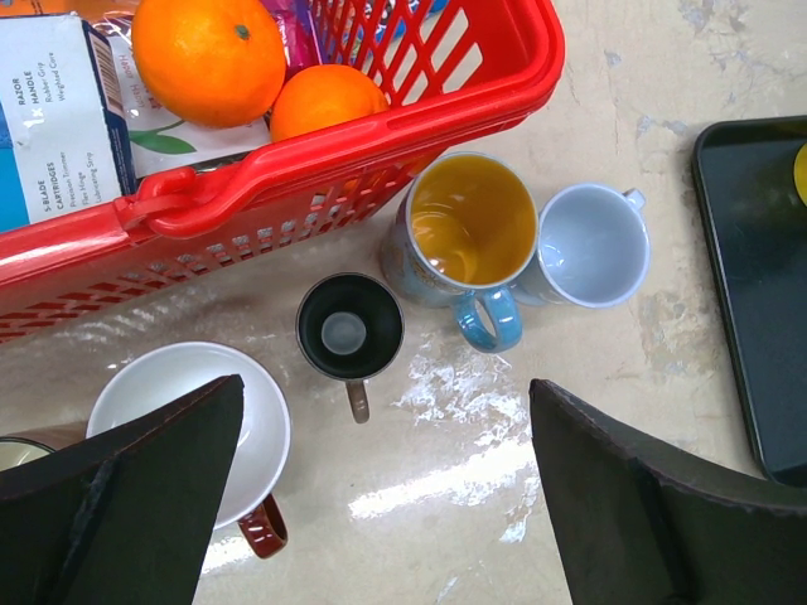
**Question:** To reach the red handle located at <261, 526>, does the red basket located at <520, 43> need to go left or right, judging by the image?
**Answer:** Left.

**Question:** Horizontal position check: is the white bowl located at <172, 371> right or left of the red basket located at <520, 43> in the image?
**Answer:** Left.

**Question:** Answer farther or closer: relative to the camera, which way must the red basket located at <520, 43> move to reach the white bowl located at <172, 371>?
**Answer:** Farther.

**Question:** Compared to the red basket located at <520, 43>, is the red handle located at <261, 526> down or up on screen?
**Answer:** Down.

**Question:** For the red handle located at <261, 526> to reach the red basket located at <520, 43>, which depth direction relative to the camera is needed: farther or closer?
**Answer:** Closer.

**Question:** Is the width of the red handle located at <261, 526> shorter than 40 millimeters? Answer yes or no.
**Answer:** Yes.

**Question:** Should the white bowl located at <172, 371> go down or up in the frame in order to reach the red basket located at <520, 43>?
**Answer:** Up.

